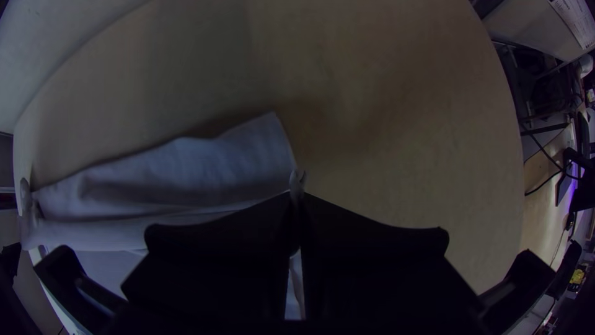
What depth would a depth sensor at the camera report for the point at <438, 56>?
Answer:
It's about 0.167 metres away.
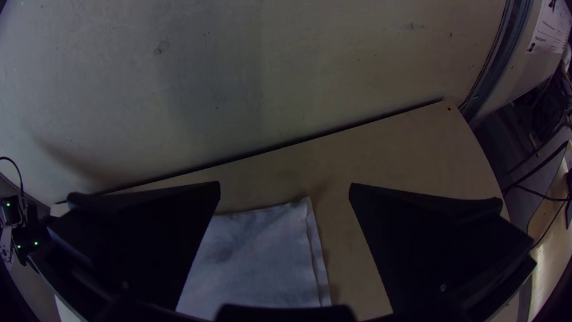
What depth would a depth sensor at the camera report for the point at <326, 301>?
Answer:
It's about 0.192 metres away.
